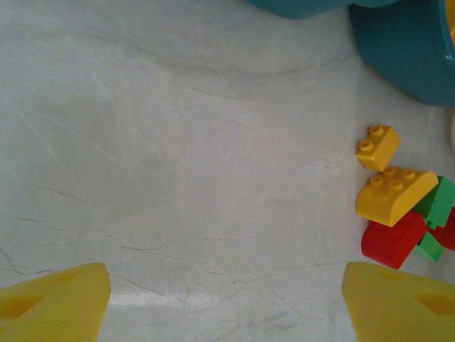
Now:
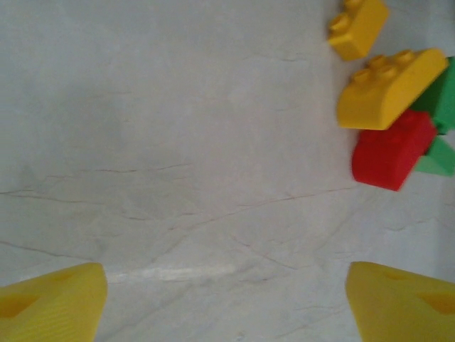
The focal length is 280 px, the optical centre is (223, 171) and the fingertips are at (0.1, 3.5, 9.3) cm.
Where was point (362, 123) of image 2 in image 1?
[375, 217]
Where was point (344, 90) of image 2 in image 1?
[363, 188]
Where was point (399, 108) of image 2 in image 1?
[403, 212]
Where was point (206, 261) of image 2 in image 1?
[252, 308]
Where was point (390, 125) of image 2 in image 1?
[395, 223]
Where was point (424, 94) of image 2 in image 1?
[421, 201]
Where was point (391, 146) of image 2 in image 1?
[394, 236]
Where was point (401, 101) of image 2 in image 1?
[404, 207]
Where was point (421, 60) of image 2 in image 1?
[421, 180]
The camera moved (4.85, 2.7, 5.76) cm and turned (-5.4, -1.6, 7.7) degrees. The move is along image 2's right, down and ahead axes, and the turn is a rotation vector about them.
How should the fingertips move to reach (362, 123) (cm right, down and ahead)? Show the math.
Match in image 1: (375, 217)
Lens distortion: small
Without the rotation = (375, 217) rotated by (5.4, 1.6, -7.7) degrees = (387, 169)
Parallax in y = 169 - 123 = 46 px
Pixels from centre = 169 - 171 = -2 px
Depth = (focal length × move down - pixels from centre × move ahead) / parallax = (280 × 2.7 - (-2) × 5.76) / 46 = (756 - (-11.52)) / 46 = 767.52 / 46 = 16.7 cm
Right of the camera = (x - centre x) × depth / focal length = (362 - 223) × 16.7 / 280 = 8.3 cm
Down from the camera = (y - centre y) × depth / focal length = (123 - 171) × 16.7 / 280 = -2.9 cm
Offset = (right, down, depth) - fingertips = (8.3, -2.9, 16.7) - (0.1, 3.5, 9.3) = (8.2, -6.4, 7.4) cm
Between the fingers? no
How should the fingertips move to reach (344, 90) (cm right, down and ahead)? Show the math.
Match in image 1: (363, 188)
Lens distortion: small
Without the rotation = (363, 188) rotated by (5.4, 1.6, -7.7) degrees = (372, 142)
Parallax in y = 142 - 90 = 52 px
Pixels from centre = 142 - 171 = -29 px
Depth = (focal length × move down - pixels from centre × move ahead) / parallax = (280 × 2.7 - (-29) × 5.76) / 52 = (756 - (-167.04)) / 52 = 923.04 / 52 = 17.8 cm
Right of the camera = (x - centre x) × depth / focal length = (344 - 223) × 17.8 / 280 = 7.7 cm
Down from the camera = (y - centre y) × depth / focal length = (90 - 171) × 17.8 / 280 = -5.1 cm
Offset = (right, down, depth) - fingertips = (7.7, -5.1, 17.8) - (0.1, 3.5, 9.3) = (7.6, -8.6, 8.5) cm
Between the fingers? no
